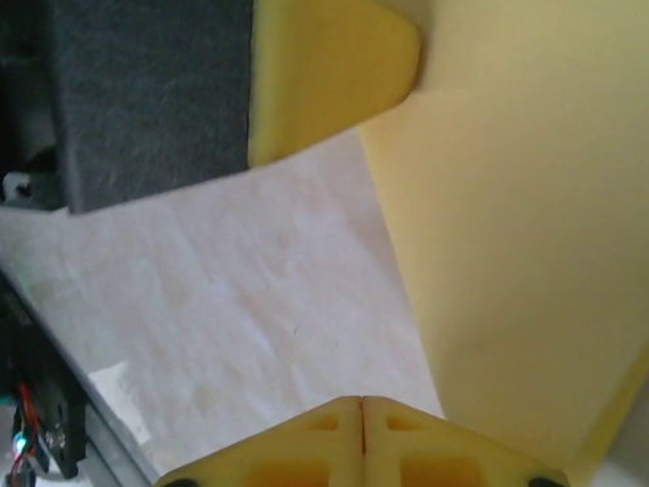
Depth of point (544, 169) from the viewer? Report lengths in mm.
90 millimeters

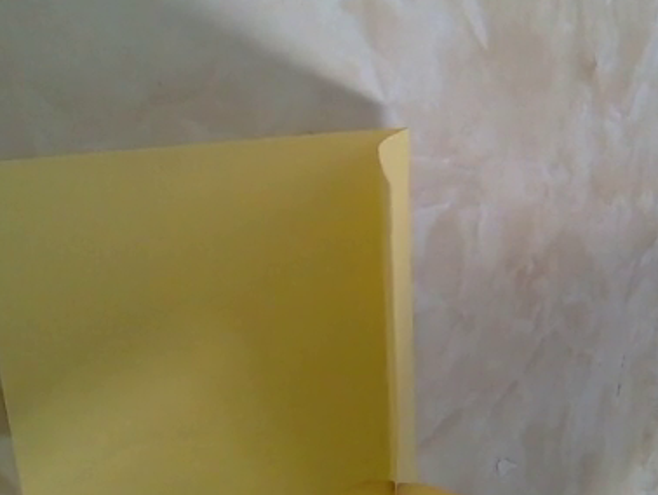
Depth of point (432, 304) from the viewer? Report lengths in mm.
192 millimeters

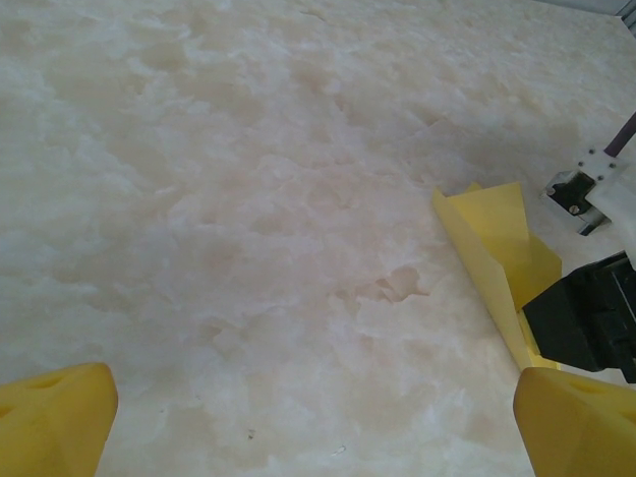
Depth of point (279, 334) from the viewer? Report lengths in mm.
268 millimeters

